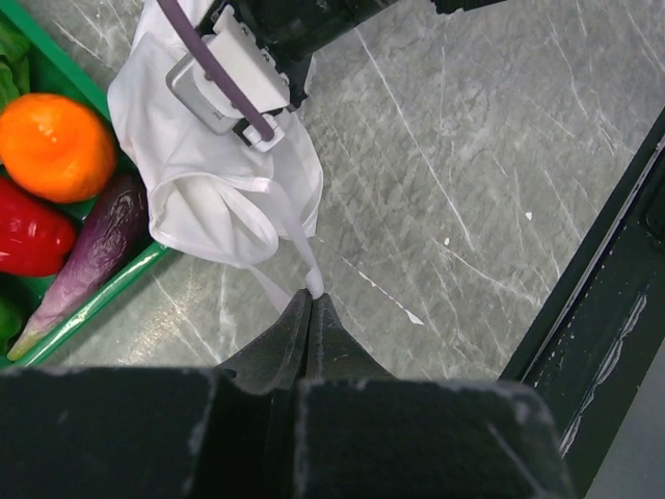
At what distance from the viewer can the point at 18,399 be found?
0.107 ft

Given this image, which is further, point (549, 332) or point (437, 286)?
point (549, 332)

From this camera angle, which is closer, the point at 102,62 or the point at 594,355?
the point at 102,62

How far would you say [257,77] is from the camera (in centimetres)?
22.5

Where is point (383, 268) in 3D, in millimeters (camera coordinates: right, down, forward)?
(52, 16, 405)

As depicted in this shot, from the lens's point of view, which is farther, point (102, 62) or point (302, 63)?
point (102, 62)

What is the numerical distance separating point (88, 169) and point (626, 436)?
0.60m

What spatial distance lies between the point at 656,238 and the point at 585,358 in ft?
0.57

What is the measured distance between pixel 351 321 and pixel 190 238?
0.19 m

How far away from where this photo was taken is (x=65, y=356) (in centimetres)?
33.6

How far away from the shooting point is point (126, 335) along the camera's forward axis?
0.35m

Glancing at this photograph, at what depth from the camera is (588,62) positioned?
0.49 meters

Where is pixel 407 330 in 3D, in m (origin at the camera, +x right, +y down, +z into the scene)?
(0.077, 0.078, 0.407)

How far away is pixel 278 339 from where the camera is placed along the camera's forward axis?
0.314 feet

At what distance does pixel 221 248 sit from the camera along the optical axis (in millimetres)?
256

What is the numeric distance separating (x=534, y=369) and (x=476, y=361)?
0.238 feet

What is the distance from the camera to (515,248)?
44.2 cm

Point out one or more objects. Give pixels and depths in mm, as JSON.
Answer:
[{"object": "purple eggplant", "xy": [99, 244], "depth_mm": 310}, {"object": "red pepper", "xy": [26, 234], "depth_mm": 288}]
